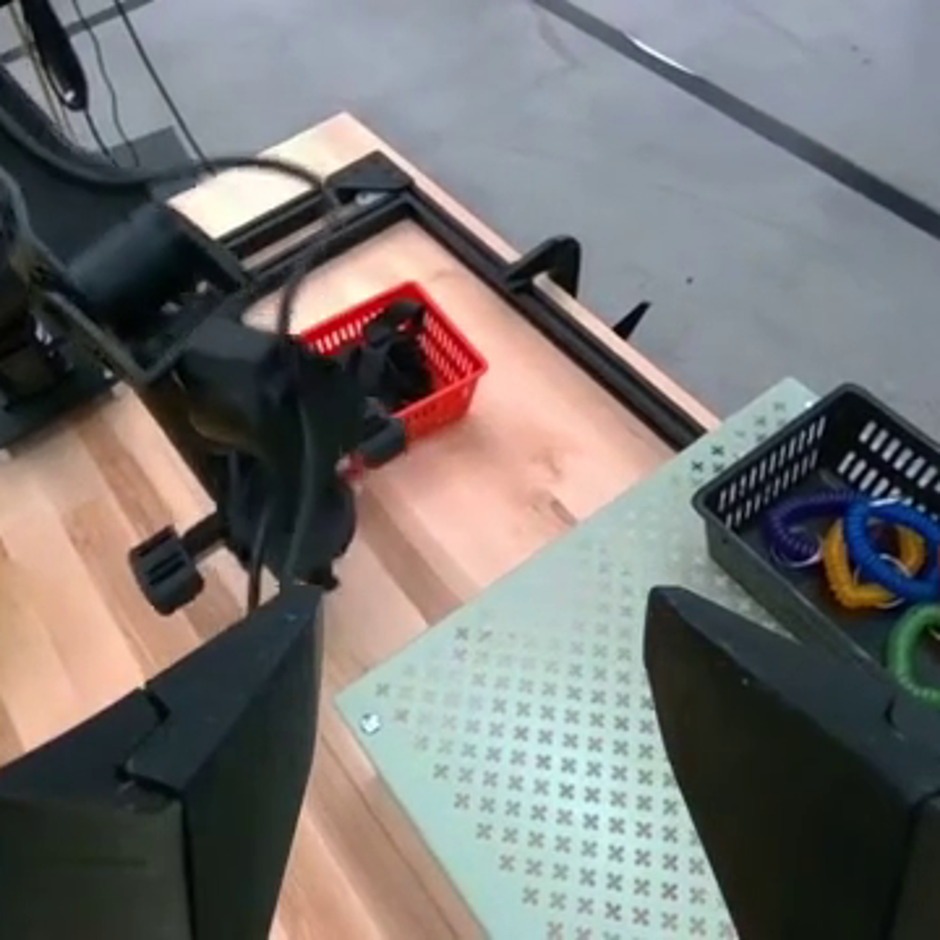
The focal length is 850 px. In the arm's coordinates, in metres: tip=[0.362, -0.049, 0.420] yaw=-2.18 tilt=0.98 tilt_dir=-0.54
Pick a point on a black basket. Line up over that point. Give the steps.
Black basket: at (849, 445)
Going straight down, the gripper lands at: (503, 930)
Offset right in the image ≈ 0.189 m
Offset up in the image ≈ 0.213 m
Image right, in the arm's axes = (cos(yaw), sin(yaw)) = (cos(-2.18), sin(-2.18)) = (-0.572, -0.820)
Image up, in the arm's axes = (-sin(yaw), cos(yaw)) = (0.820, -0.572)
Move = offset right × image right + offset up × image up = 0.189 × (-0.572, -0.820) + 0.213 × (0.820, -0.572) = (0.067, -0.277) m
Goal = tip + move = (0.362, -0.049) + (0.067, -0.277) = (0.429, -0.326) m
Distance to move = √(0.067² + (-0.277)²) = 0.285 m
Lined up already (within 0.02 m)? 0.285 ≥ 0.02, so no
